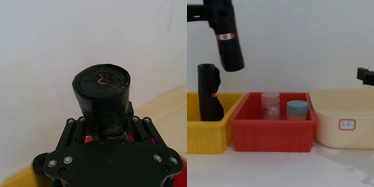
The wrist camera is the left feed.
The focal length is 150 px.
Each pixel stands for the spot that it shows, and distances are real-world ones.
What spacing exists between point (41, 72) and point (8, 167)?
22.0 cm

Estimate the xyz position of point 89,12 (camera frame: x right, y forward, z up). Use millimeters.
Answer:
(-8, 309, 164)

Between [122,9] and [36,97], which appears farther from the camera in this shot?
[122,9]

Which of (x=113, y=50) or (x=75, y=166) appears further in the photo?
(x=113, y=50)

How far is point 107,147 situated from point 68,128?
5.0cm

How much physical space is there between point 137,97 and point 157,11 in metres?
0.257

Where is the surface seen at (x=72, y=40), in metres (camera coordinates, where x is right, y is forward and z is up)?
(-0.043, 0.314, 0.107)

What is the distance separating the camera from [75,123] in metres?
0.157

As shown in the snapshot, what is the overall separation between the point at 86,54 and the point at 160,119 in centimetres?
40.4

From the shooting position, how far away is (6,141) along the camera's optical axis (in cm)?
31.6

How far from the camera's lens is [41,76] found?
301 mm

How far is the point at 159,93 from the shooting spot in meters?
0.559

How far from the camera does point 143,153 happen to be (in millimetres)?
106

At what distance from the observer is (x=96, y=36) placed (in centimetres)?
34.1

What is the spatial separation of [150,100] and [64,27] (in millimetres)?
391

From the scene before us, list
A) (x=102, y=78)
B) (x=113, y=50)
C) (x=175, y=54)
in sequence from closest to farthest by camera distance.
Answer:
(x=102, y=78) < (x=113, y=50) < (x=175, y=54)

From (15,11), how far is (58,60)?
106mm

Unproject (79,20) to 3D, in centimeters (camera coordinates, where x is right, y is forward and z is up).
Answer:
(-2.7, 30.5, 14.4)

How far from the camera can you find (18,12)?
24.9cm

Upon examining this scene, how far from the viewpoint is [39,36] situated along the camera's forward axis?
0.277 meters

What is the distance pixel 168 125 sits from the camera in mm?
549

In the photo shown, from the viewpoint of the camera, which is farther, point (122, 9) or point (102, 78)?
point (122, 9)

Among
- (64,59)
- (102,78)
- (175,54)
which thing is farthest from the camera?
(175,54)
